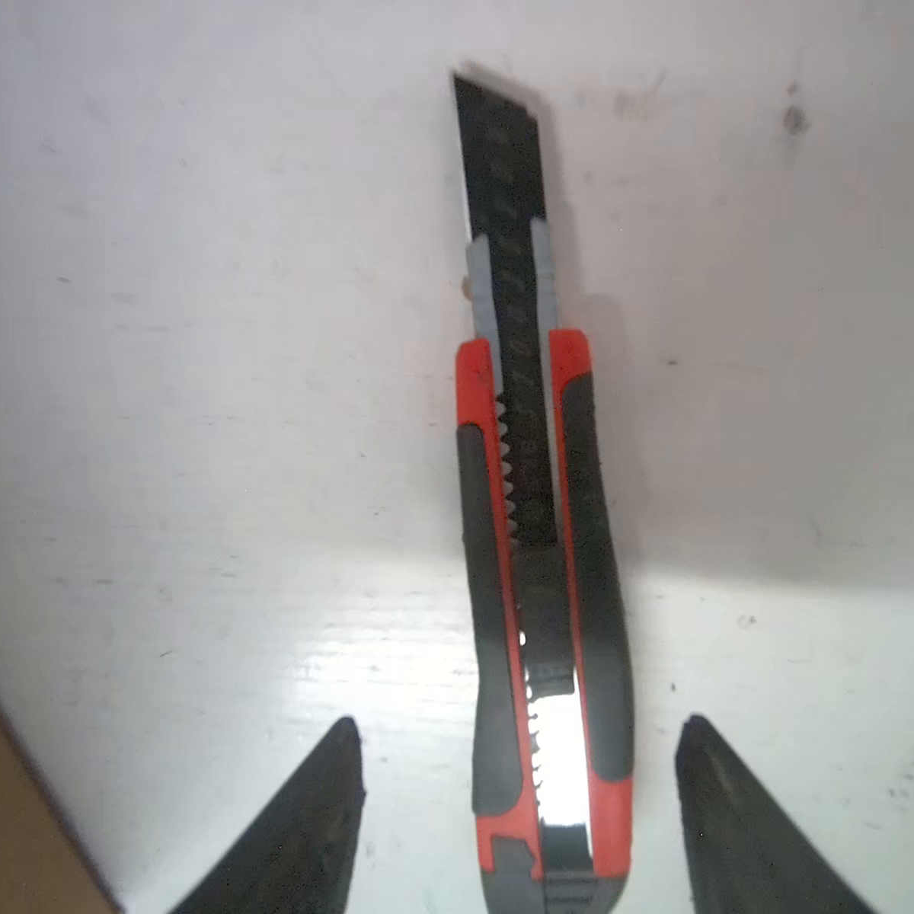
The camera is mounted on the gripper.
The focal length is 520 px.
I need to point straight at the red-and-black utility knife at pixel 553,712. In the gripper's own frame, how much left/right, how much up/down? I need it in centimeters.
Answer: Right: 0.8cm; down: 2.0cm.
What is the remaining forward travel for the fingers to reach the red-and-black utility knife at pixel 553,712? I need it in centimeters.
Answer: 2.1cm.
